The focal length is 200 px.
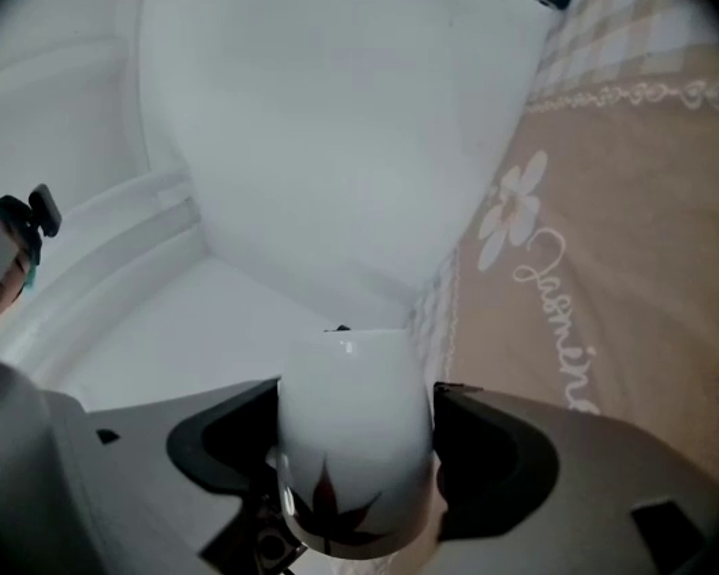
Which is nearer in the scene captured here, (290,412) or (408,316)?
(290,412)

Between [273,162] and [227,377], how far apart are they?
2.507 feet

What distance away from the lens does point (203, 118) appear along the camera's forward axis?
1.613 ft

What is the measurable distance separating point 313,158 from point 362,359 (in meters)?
0.558

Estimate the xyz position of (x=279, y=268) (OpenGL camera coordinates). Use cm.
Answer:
(-34.2, 8.0, -83.2)

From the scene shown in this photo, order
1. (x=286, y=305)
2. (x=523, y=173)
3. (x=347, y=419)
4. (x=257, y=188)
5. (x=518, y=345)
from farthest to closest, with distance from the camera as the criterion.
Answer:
(x=286, y=305) > (x=257, y=188) > (x=523, y=173) > (x=518, y=345) > (x=347, y=419)

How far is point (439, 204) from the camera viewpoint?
1.424 ft

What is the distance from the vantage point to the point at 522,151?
0.227 metres

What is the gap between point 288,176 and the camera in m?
0.535

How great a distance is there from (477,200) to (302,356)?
47.6cm

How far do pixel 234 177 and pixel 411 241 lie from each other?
0.655 metres

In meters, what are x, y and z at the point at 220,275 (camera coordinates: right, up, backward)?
(-0.729, 0.061, -0.948)

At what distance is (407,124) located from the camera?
35.1 cm

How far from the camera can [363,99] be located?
344 millimetres

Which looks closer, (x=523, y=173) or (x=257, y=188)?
(x=523, y=173)

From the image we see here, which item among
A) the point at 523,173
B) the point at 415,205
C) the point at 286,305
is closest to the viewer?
the point at 523,173

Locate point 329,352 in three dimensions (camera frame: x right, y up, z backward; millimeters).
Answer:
(-10, -23, -70)

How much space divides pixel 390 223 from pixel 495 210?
27.1cm

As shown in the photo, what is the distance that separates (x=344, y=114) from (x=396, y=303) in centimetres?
56.8

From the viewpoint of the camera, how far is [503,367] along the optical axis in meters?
0.143

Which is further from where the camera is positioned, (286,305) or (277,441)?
(286,305)

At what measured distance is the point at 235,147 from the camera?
52.9cm

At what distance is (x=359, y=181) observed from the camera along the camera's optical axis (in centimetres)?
47.3
